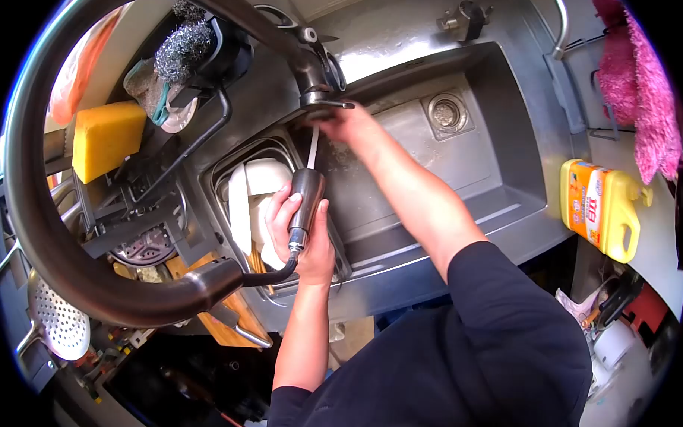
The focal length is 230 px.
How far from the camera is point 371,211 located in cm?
61.0

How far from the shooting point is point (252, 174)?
39.6cm

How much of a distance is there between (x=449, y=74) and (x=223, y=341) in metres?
1.043

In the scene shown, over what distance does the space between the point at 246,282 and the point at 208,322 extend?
2.089 feet

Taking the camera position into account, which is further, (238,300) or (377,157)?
(238,300)

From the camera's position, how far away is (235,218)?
388 millimetres

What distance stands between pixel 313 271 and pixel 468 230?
22.9 centimetres

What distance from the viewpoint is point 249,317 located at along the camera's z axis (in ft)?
1.783

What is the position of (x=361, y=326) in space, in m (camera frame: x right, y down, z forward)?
(0.129, 0.739, 1.377)

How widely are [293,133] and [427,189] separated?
32.8cm

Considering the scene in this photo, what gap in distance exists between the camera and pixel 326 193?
2.088 ft

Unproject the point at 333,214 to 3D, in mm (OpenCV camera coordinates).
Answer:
(-24, 3, 637)

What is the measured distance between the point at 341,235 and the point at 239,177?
13.58 inches

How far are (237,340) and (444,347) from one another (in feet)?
2.019

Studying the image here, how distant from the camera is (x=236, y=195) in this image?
37.6 centimetres

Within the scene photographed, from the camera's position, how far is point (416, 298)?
0.450m

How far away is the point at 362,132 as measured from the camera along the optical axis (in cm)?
37.4

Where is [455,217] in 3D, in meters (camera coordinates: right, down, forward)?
(0.163, 0.005, 0.299)

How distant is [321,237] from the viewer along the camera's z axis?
0.306 metres
